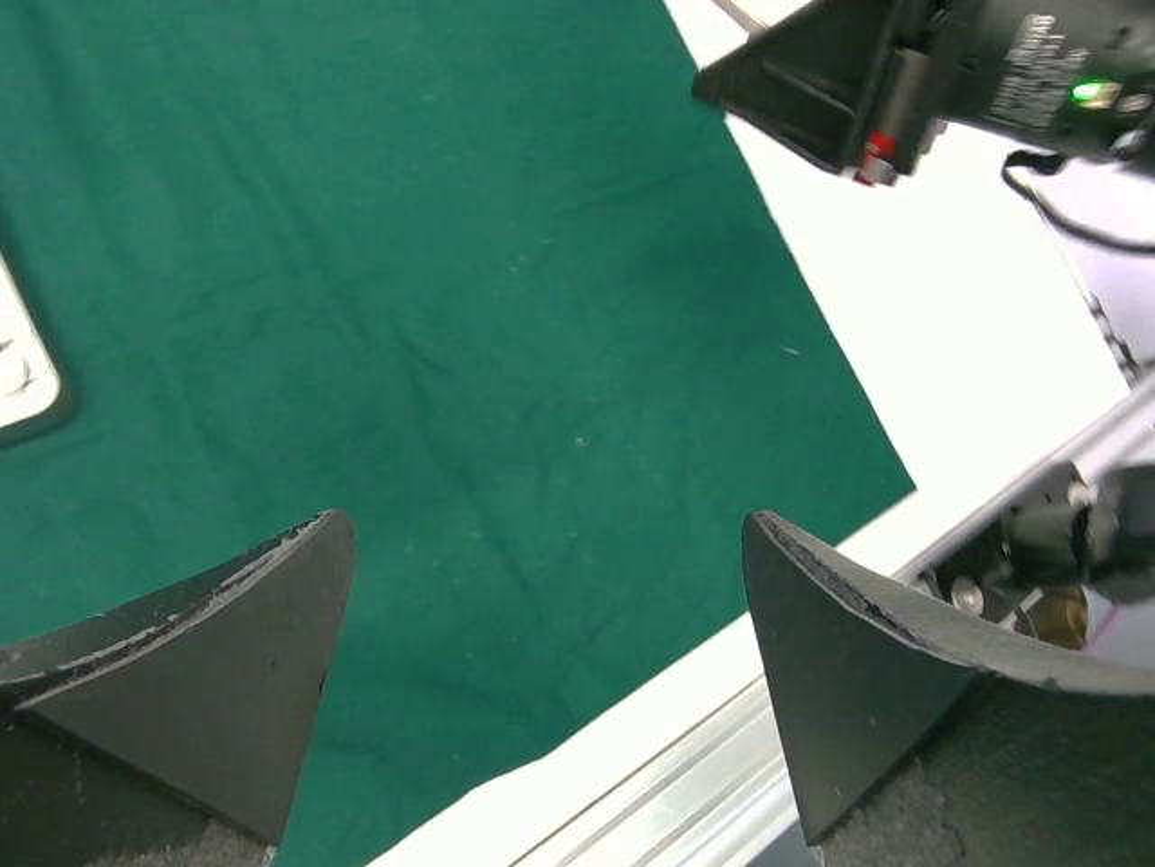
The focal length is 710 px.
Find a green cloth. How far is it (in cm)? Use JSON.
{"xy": [430, 270], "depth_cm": 43.5}
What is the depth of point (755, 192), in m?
0.54
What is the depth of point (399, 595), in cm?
39.1
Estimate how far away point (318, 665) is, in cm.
12.9
